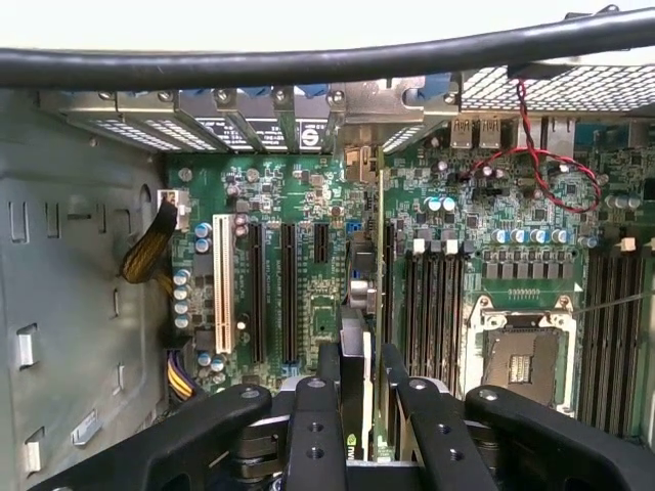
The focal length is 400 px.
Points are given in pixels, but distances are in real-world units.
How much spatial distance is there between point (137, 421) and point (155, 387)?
27mm

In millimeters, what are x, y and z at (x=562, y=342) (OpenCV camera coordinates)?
(162, 63, 274)

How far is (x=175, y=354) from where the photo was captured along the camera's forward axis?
0.779 feet

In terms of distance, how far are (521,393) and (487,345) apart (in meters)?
0.043

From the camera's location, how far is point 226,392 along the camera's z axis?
0.105 metres

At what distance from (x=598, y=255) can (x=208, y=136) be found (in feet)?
0.840

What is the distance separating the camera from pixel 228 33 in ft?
0.323

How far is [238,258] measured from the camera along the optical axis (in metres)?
0.257

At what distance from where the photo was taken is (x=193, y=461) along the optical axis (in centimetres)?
8.5

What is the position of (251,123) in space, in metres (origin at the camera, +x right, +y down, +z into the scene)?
(-0.031, -0.053, 0.168)

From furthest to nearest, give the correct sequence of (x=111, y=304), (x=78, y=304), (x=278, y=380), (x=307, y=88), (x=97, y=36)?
(x=278, y=380)
(x=111, y=304)
(x=78, y=304)
(x=307, y=88)
(x=97, y=36)

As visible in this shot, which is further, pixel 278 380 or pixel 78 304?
pixel 278 380

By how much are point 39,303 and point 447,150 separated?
229mm

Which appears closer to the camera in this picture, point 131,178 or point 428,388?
point 428,388

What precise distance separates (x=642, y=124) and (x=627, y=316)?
5.00 inches

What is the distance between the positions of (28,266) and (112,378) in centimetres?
8.5

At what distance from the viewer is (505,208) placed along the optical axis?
0.263 meters

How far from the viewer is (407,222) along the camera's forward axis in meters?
0.261

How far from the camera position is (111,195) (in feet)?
0.639

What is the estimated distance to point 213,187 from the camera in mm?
254

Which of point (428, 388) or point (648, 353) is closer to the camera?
point (428, 388)

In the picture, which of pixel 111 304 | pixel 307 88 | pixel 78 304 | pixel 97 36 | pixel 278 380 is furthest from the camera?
pixel 278 380

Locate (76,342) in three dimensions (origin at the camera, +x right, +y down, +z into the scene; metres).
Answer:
(-0.105, 0.038, 0.167)
